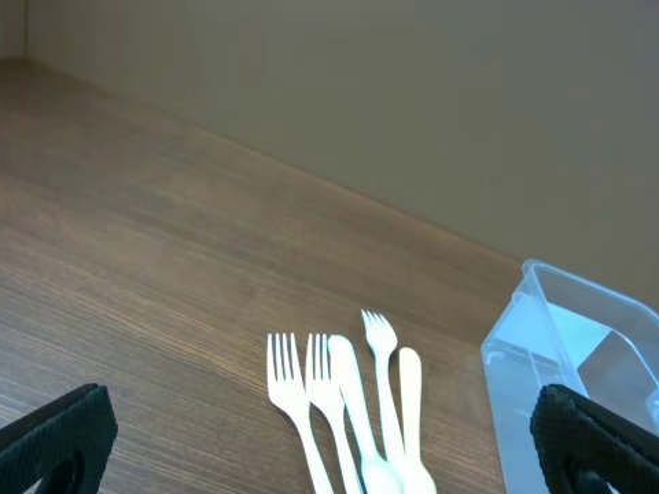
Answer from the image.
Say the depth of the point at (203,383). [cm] 29.2 cm.
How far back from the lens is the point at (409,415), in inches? 12.8 in.
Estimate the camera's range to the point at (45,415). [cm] 7.5 cm.
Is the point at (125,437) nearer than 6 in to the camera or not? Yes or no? No.
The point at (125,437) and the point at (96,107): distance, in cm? 46.3 cm.
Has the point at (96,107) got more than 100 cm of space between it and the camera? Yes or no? No.
